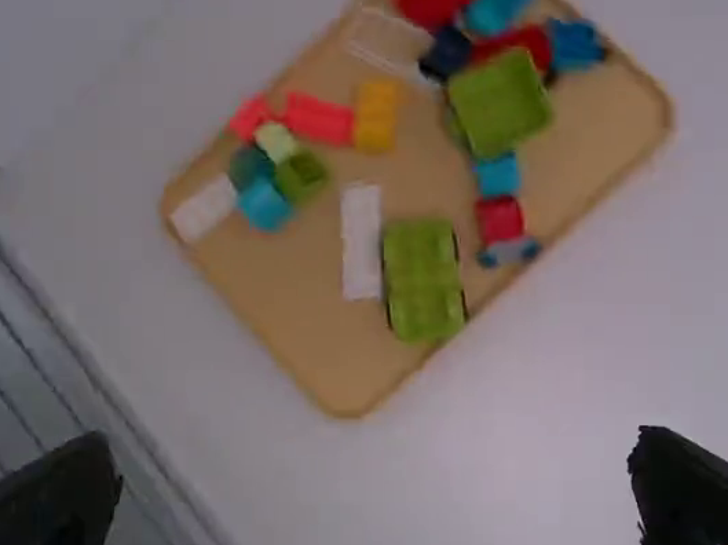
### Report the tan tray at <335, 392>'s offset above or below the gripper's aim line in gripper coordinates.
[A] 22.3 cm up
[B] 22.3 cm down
[B] 22.3 cm down

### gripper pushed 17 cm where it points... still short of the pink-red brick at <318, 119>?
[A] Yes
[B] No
[A] Yes

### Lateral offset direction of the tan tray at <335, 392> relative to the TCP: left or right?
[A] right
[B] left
[B] left

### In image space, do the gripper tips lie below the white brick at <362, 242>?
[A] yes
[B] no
[A] yes

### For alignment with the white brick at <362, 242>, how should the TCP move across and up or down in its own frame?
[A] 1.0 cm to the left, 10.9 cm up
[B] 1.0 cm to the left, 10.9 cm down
[B] 1.0 cm to the left, 10.9 cm down

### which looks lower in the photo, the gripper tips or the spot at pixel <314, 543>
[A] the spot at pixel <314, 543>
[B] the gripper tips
[A] the spot at pixel <314, 543>

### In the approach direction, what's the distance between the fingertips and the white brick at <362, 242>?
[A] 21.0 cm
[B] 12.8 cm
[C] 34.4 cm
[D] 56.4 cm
[C] 34.4 cm

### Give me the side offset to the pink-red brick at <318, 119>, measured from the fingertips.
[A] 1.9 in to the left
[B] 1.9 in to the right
[A] 1.9 in to the left

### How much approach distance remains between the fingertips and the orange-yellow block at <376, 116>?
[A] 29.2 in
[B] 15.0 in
[B] 15.0 in

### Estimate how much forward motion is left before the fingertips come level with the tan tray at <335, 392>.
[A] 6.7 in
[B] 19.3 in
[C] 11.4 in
[C] 11.4 in

